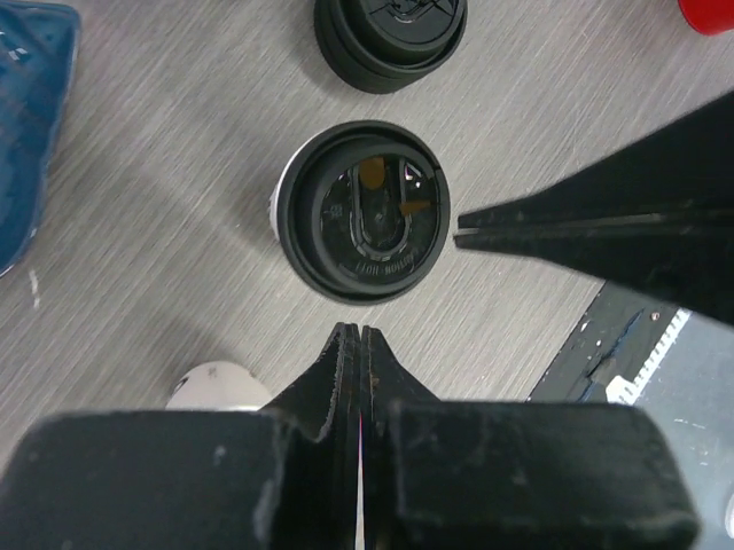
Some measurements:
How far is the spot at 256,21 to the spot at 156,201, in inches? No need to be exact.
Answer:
It comes to 5 inches.
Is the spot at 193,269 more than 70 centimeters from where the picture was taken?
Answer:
No
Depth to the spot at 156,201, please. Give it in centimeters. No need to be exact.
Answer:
Its depth is about 28 centimeters.
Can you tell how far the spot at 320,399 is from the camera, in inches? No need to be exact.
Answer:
That's 3 inches.
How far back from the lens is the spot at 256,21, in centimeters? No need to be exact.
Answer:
I'd say 29 centimeters.
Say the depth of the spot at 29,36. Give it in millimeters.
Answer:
It's about 229 millimeters away.
